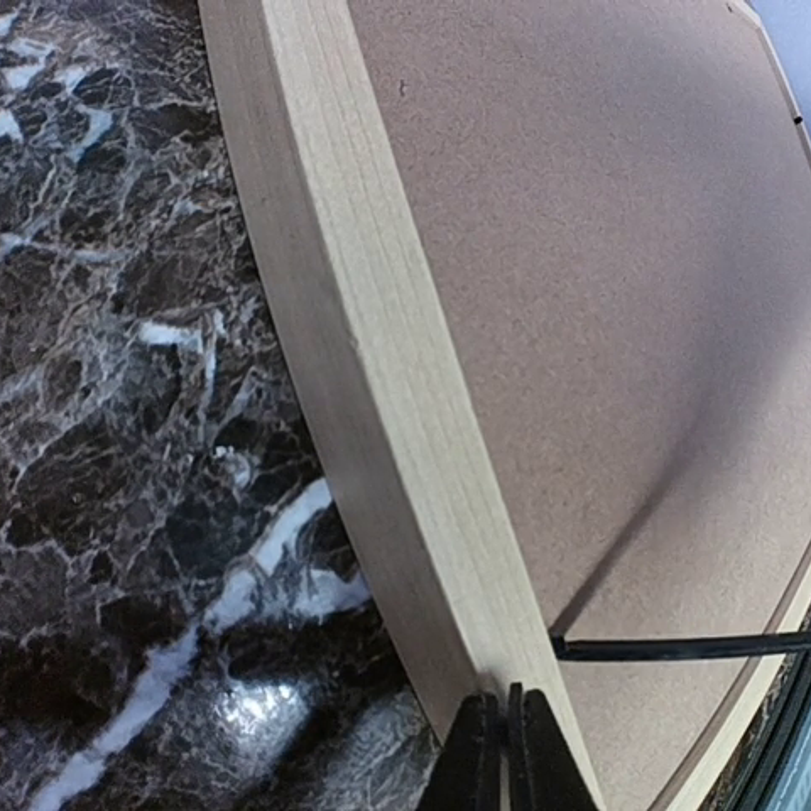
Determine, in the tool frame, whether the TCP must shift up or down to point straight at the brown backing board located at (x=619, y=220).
To aim directly at the brown backing board located at (x=619, y=220), the end effector must shift, in its own frame, up.
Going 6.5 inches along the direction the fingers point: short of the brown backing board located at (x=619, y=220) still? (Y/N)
N
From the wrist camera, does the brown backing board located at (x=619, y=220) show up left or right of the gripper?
With the gripper as reference, the brown backing board located at (x=619, y=220) sits to the right.
